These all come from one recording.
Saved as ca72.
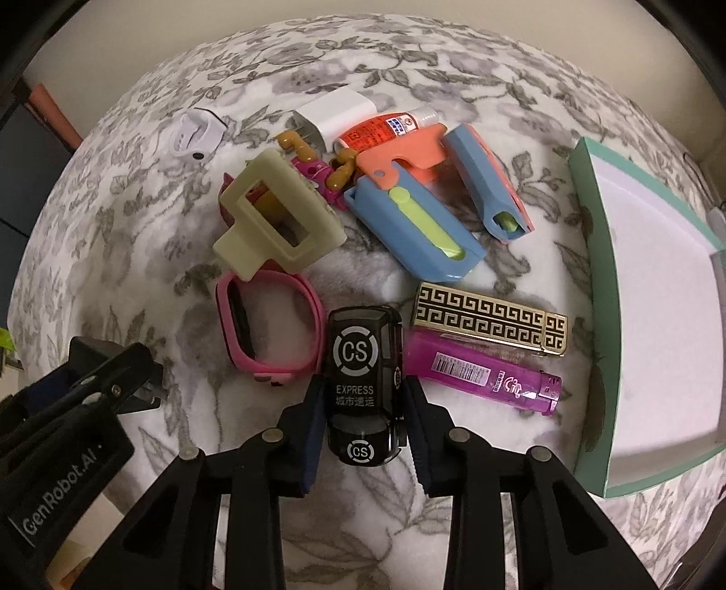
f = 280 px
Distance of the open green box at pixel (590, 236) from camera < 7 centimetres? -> no
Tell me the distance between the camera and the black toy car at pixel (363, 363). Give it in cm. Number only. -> 10.1
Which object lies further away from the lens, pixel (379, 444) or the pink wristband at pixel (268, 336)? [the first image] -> pink wristband at pixel (268, 336)
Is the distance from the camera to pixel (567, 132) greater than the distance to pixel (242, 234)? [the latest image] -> yes
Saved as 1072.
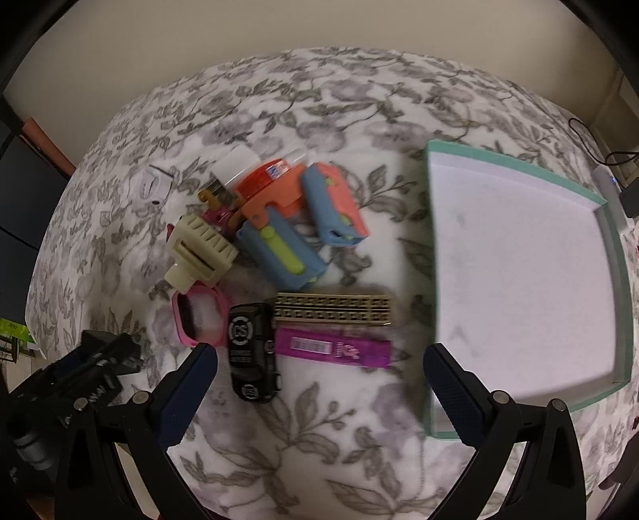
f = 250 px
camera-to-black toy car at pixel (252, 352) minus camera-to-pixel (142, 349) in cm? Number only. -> -3.8
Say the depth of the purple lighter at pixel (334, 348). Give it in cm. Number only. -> 15.4
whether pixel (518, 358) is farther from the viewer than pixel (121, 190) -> no
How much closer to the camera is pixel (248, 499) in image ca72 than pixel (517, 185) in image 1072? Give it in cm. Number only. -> 12.7
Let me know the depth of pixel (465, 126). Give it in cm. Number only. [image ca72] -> 12.0
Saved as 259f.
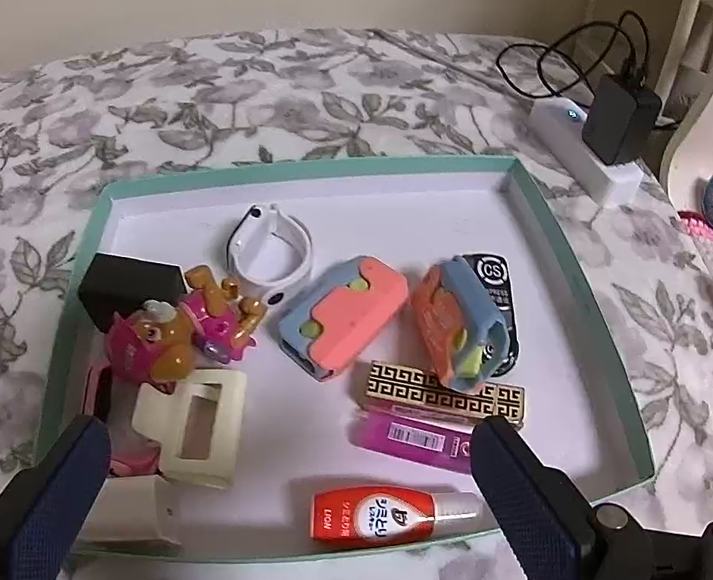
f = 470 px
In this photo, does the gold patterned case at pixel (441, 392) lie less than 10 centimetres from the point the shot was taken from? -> no
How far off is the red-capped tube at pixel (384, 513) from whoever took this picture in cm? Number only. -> 17.4
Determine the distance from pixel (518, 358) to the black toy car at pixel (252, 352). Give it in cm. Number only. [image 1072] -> 19.9
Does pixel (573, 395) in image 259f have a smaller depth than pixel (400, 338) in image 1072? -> no
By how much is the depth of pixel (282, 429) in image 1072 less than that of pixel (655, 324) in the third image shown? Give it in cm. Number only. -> 11.6
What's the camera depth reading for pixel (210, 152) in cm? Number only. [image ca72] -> 16.7
